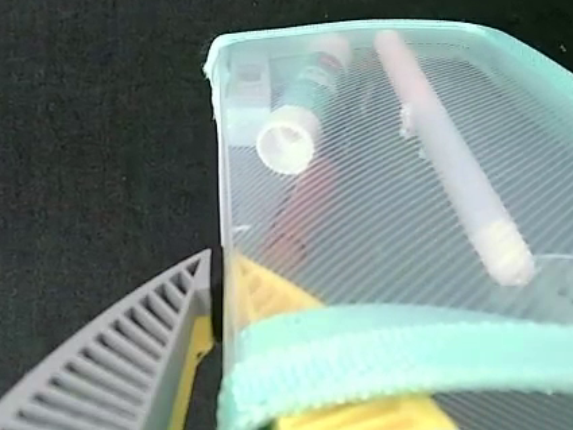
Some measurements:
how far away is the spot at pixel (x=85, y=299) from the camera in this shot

27 cm

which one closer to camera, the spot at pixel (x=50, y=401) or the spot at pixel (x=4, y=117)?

The spot at pixel (x=50, y=401)

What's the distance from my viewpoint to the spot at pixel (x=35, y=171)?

26 cm

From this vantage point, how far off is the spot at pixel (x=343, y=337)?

9 cm

